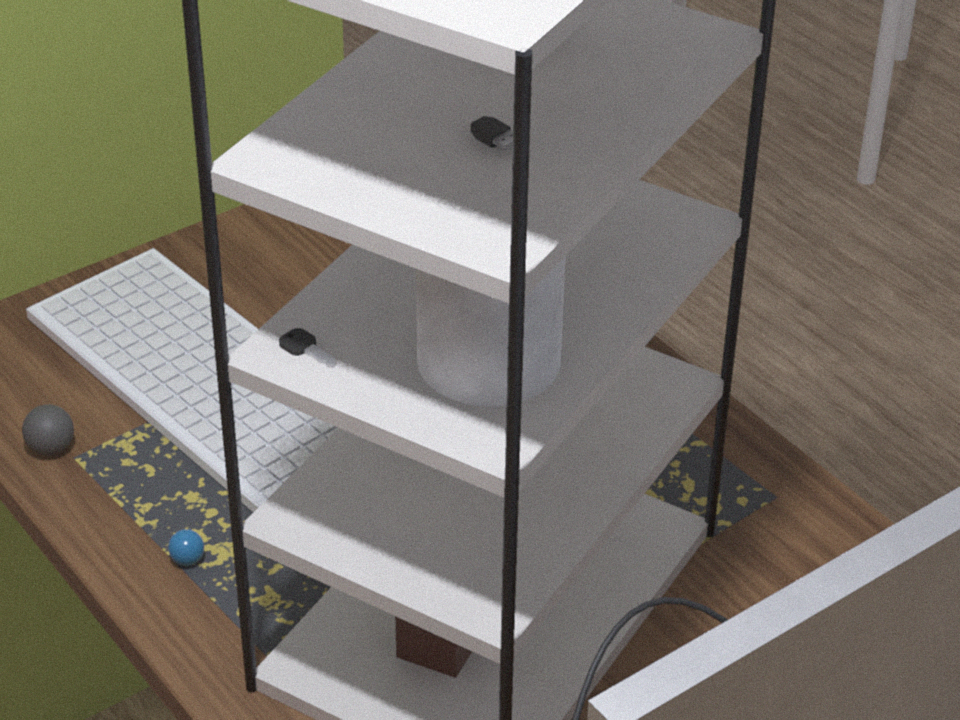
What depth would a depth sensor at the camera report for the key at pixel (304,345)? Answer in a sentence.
The key at pixel (304,345) sits 1.24 metres from the camera.

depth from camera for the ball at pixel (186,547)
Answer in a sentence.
The depth of the ball at pixel (186,547) is 1.49 metres.

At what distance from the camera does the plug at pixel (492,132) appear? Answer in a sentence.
In camera coordinates, the plug at pixel (492,132) has a depth of 1.16 metres.

